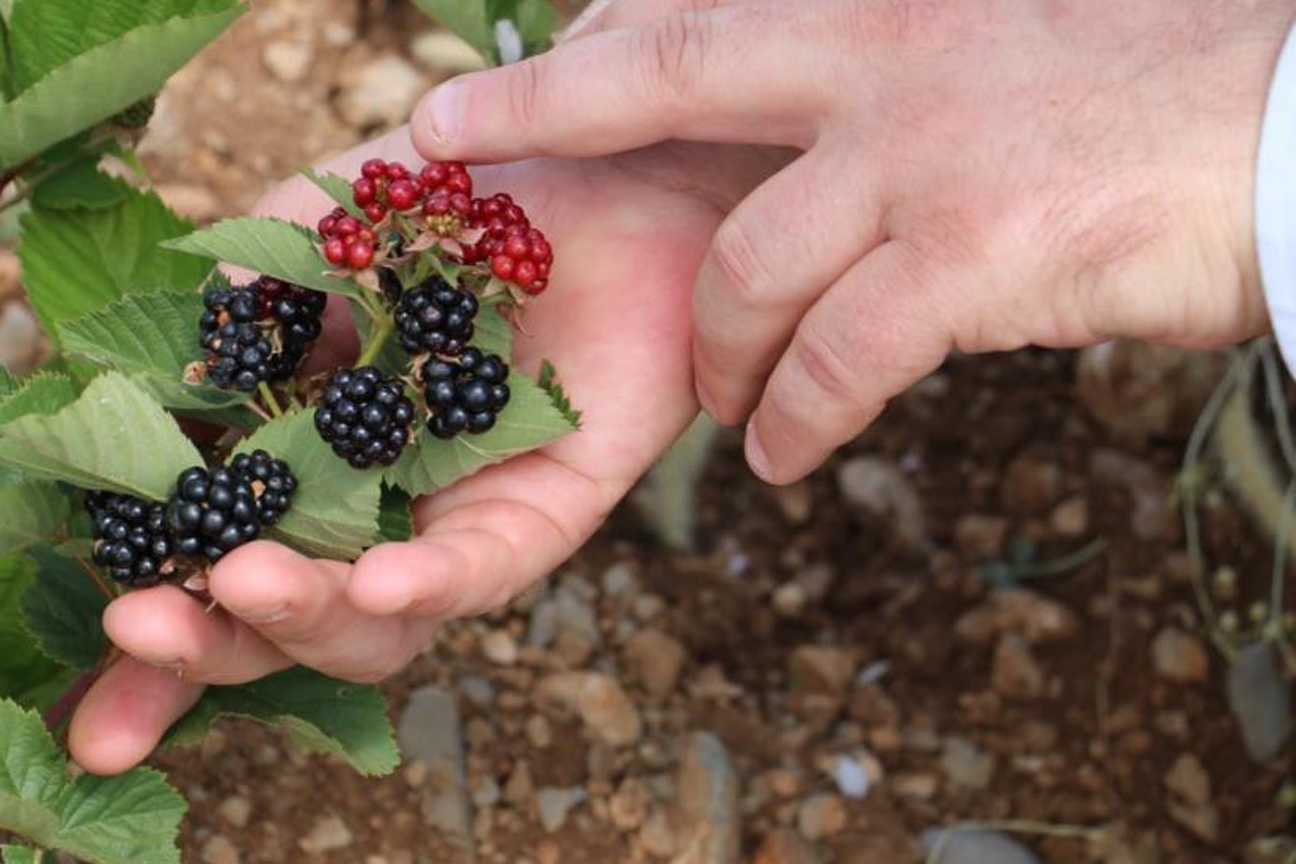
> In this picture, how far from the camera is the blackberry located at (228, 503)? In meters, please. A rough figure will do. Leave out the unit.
0.50
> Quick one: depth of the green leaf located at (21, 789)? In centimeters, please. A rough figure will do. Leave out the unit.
51
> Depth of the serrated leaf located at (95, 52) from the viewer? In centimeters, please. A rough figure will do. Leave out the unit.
54
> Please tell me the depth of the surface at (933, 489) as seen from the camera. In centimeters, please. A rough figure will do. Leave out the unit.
83
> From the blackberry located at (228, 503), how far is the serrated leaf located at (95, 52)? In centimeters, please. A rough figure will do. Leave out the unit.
10
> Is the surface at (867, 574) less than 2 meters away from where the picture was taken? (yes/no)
Yes.
